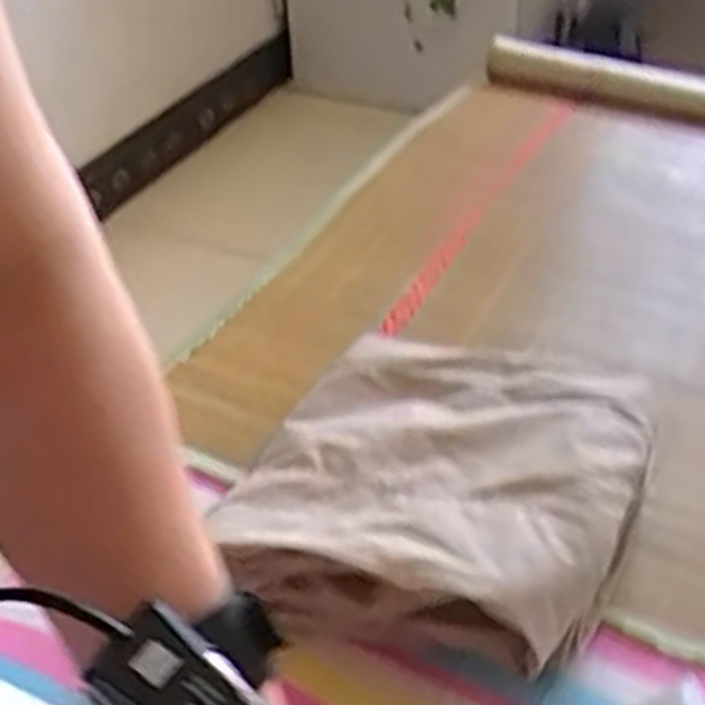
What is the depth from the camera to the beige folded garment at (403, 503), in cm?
67.7
